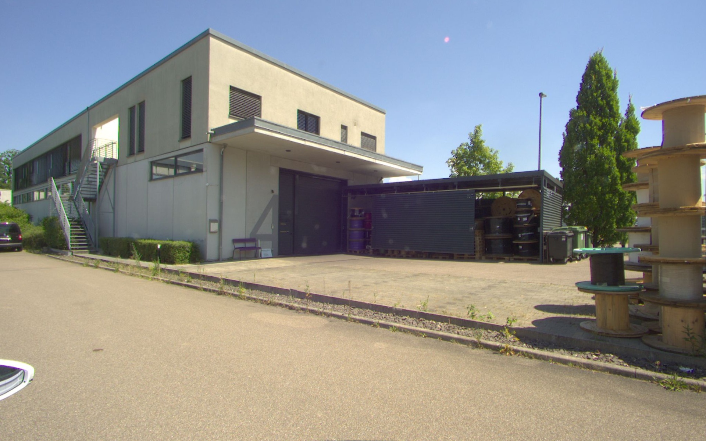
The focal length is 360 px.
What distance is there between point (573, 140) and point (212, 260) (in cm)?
1769

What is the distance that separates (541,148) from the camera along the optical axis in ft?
64.4

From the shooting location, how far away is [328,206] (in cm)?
2071

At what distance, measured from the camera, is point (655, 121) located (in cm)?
470

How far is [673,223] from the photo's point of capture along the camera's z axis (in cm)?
429

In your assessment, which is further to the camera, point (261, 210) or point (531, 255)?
point (261, 210)

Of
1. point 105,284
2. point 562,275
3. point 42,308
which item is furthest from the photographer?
point 562,275

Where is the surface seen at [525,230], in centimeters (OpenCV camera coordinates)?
(717, 12, 1504)

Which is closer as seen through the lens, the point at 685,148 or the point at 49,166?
the point at 685,148

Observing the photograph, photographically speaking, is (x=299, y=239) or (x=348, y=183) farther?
(x=348, y=183)

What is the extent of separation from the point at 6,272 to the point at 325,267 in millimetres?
11329

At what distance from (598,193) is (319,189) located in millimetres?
13539

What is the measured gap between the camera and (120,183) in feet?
69.5

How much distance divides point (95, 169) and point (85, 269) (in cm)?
1085

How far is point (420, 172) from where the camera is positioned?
22079 millimetres

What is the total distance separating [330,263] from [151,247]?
7722 mm

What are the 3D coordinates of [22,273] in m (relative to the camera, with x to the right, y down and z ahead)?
(-11.46, 1.54, 12.52)

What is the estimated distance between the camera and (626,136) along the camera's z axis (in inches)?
648

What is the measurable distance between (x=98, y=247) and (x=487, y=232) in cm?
2143

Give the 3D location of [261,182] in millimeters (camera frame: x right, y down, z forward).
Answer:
(-4261, -1978, 16729)

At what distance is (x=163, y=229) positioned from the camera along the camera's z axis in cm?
1740

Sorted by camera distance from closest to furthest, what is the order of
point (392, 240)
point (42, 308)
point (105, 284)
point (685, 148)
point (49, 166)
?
point (685, 148), point (42, 308), point (105, 284), point (392, 240), point (49, 166)

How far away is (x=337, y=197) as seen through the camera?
21.4 m
